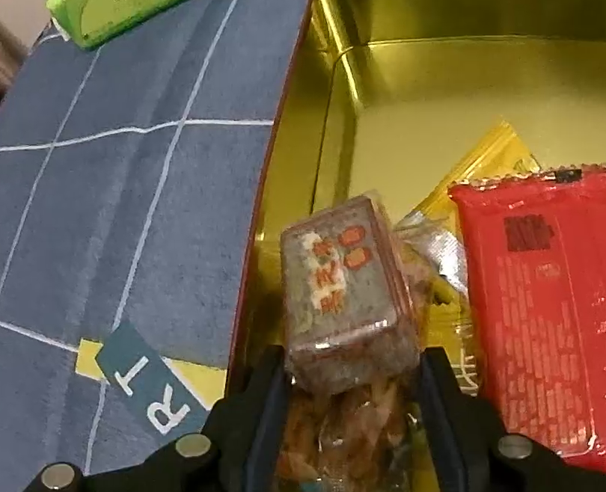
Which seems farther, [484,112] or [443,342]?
[484,112]

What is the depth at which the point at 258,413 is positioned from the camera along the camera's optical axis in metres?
0.09

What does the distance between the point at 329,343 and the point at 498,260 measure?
56 mm

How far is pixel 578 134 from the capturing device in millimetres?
164

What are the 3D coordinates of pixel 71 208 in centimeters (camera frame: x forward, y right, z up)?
(24.7, -13.7, 2.1)

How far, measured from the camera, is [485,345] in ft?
0.37

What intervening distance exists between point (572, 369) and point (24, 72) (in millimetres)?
461

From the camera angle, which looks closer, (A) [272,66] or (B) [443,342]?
(B) [443,342]

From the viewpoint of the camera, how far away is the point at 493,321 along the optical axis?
0.371 ft

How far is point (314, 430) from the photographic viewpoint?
0.378 ft

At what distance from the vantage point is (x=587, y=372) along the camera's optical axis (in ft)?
0.31

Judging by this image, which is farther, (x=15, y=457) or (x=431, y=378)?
(x=15, y=457)

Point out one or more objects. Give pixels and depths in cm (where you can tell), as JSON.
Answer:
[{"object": "clear-wrapped snack block", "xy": [346, 296]}, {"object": "gold tin", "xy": [510, 19], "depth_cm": 18.2}]

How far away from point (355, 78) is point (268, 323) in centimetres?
13.0

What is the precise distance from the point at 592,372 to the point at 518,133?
0.376ft

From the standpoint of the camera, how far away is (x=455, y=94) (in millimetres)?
190

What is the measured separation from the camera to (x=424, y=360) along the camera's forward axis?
0.10 m

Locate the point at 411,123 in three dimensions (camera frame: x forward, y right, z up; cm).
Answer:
(19.1, 4.7, 5.4)
